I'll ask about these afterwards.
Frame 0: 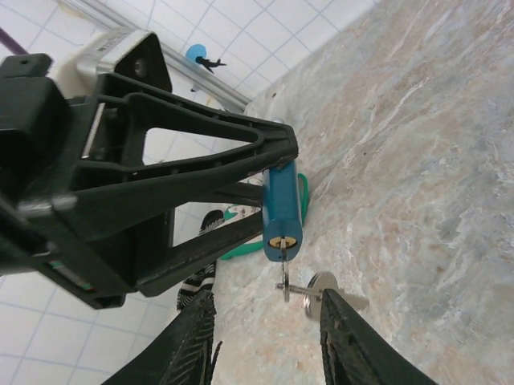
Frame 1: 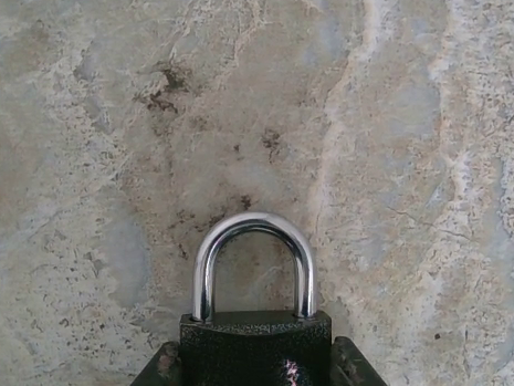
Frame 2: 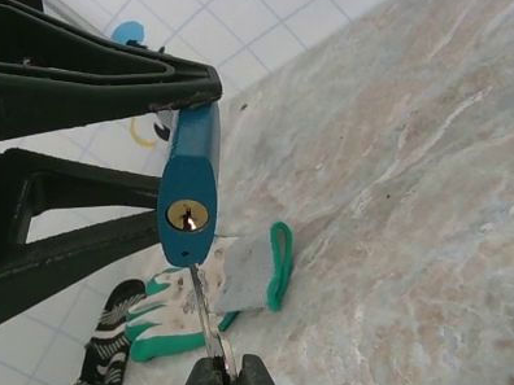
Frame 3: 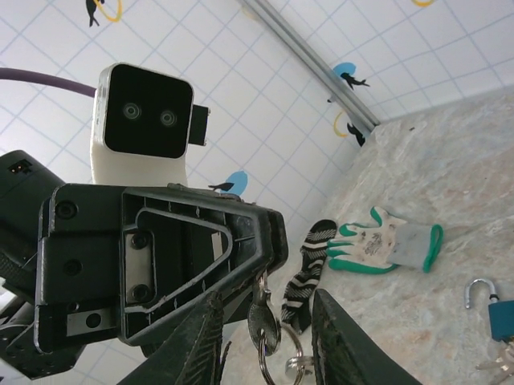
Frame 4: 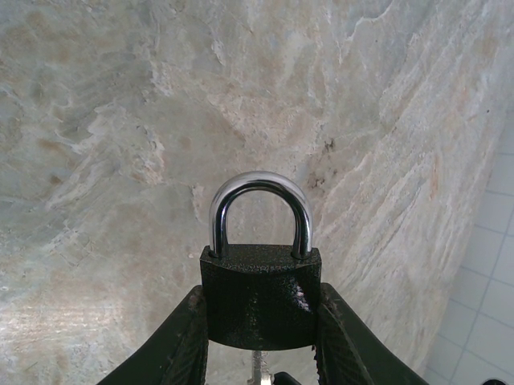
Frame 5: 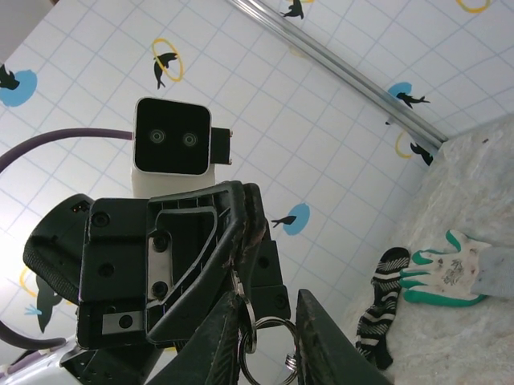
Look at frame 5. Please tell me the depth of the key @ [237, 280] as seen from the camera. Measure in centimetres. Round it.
About 11 centimeters.
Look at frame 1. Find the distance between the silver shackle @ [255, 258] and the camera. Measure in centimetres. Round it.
About 10 centimeters.
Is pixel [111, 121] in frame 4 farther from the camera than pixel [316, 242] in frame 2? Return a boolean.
False
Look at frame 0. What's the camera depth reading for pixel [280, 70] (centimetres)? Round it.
About 70 centimeters.
